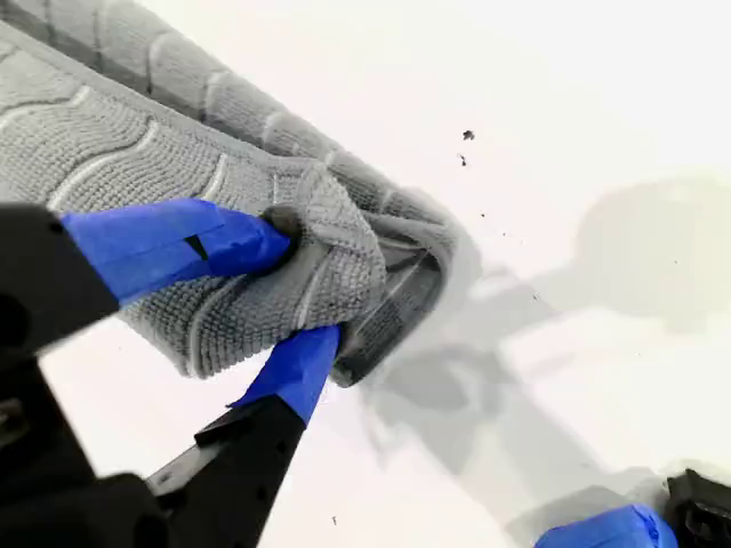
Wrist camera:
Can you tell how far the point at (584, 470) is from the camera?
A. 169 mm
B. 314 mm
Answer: A.
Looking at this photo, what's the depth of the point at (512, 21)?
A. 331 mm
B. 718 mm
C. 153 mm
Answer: C.
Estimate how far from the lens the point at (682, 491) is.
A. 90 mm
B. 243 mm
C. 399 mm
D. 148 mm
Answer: D.
